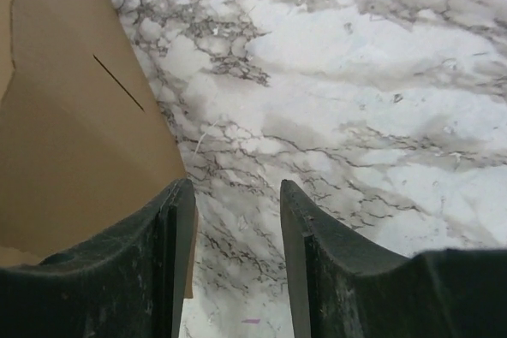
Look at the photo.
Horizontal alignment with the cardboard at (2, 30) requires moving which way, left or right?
left
